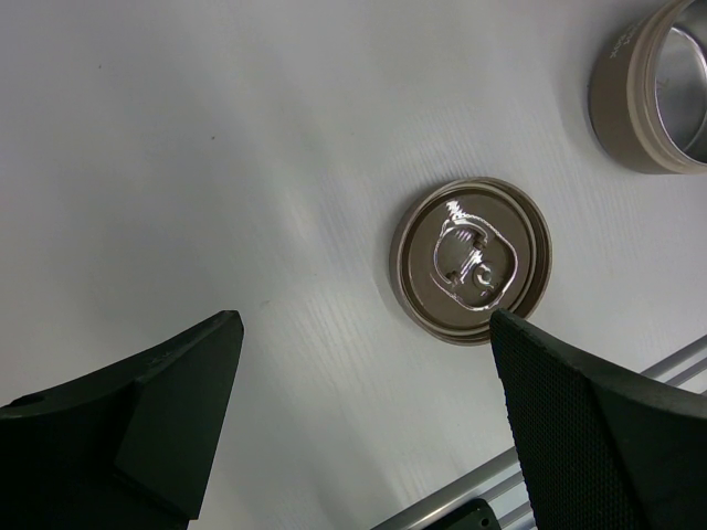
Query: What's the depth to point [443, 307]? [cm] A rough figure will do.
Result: It's roughly 30 cm from the lens.
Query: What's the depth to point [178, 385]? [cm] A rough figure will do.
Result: It's roughly 10 cm from the lens.
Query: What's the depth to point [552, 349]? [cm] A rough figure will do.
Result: It's roughly 10 cm from the lens.
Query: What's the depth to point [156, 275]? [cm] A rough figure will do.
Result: It's roughly 26 cm from the lens.
